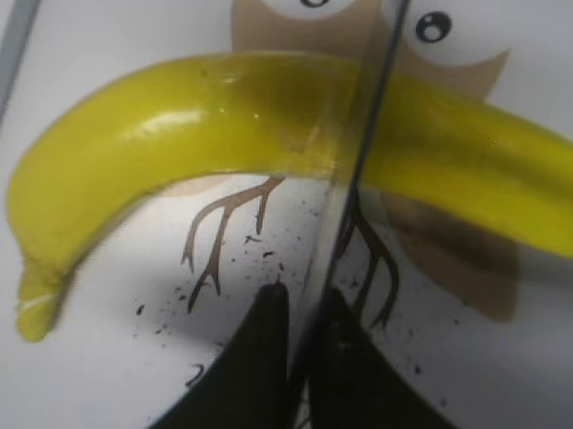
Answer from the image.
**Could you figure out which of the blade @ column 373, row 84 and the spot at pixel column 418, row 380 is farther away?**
spot at pixel column 418, row 380

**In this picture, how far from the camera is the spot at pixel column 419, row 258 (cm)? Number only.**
17.2

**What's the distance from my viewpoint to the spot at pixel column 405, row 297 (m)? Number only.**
0.174

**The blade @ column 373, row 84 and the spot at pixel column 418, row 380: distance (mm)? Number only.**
98

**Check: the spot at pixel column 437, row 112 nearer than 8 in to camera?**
Yes.

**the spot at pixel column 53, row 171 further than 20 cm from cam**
No.

